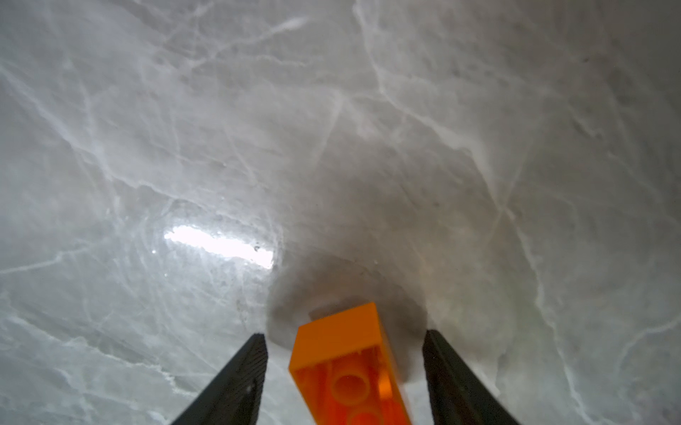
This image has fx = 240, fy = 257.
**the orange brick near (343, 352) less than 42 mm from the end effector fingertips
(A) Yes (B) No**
(A) Yes

